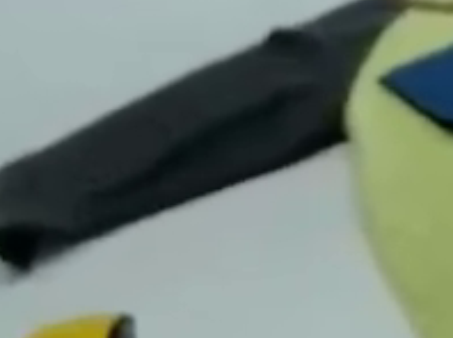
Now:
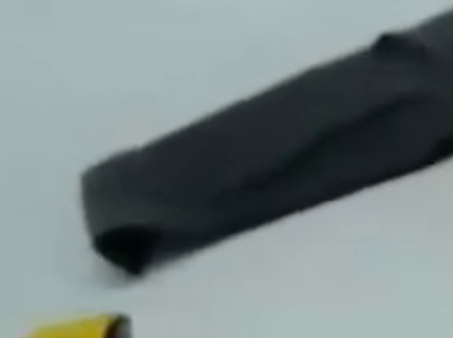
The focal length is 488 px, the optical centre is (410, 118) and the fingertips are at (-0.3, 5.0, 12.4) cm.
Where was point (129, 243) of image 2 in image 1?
[15, 241]
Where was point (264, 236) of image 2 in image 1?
[141, 231]
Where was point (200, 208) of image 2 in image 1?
[81, 206]
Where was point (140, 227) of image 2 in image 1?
[29, 224]
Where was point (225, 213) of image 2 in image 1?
[104, 210]
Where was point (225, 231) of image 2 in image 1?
[105, 227]
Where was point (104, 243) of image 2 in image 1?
out of view
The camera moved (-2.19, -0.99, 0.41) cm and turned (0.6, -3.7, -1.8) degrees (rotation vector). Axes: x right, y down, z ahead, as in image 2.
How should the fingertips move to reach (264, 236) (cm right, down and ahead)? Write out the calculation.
Match in image 1: (141, 231)
Lens distortion: too large to triangulate
Depth by eye ≈ 26.5 cm
Right of the camera ≈ -8.4 cm
Down from the camera ≈ 6.8 cm
Offset = (right, down, depth) - fingertips = (-8.4, 6.8, 26.5) - (-0.3, 5.0, 12.4) = (-8.1, 1.8, 14.1) cm
Between the fingers? no
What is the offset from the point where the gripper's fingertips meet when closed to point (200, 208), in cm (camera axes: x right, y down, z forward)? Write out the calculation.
Match in image 1: (81, 206)
Lens distortion: too large to triangulate
Depth by eye ≈ 27.2 cm
Right of the camera ≈ -12.7 cm
Down from the camera ≈ 5.5 cm
Offset = (right, down, depth) - fingertips = (-12.7, 5.5, 27.2) - (-0.3, 5.0, 12.4) = (-12.4, 0.5, 14.8) cm
Between the fingers? no
